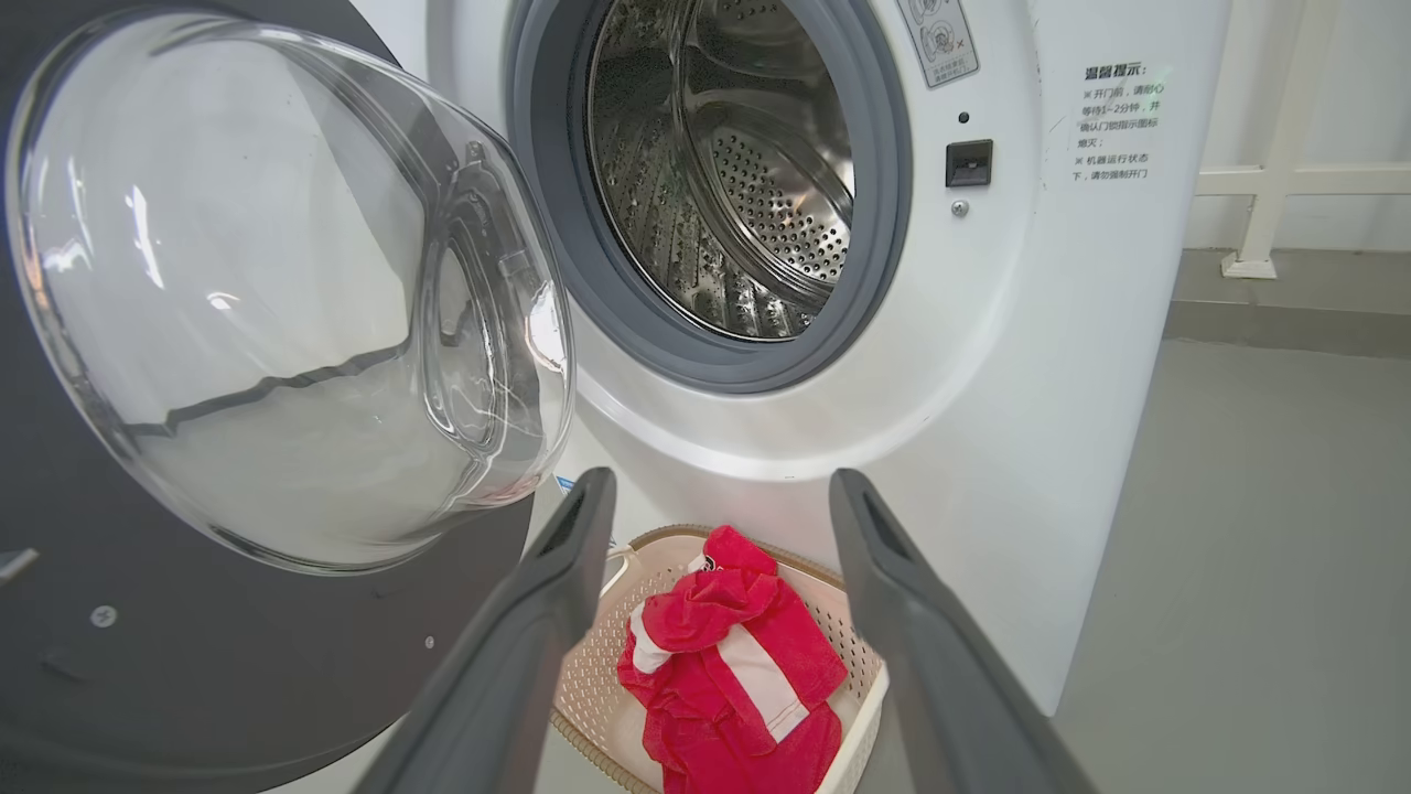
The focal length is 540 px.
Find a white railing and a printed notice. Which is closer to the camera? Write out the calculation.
White railing: pixel (1275, 180), depth: about 86.0 cm
Printed notice: pixel (1115, 139), depth: about 23.5 cm
Comparison: 23.5 < 86.0
Answer: printed notice
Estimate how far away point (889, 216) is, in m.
0.33
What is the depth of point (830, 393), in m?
0.43
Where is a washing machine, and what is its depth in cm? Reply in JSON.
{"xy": [850, 312], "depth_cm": 37.4}
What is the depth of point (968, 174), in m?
0.29
